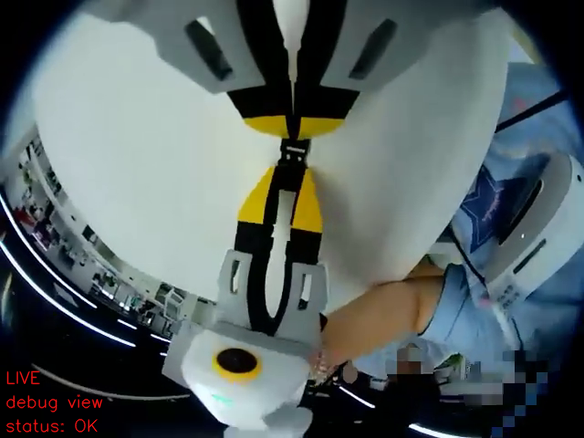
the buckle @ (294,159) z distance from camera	138 millimeters
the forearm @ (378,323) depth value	208 millimeters
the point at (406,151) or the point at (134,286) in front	the point at (406,151)
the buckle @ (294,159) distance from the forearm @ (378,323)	224 millimeters
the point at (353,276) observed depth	265 millimeters
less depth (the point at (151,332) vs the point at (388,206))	the point at (388,206)
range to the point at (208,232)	252 millimeters
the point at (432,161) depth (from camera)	113 millimeters
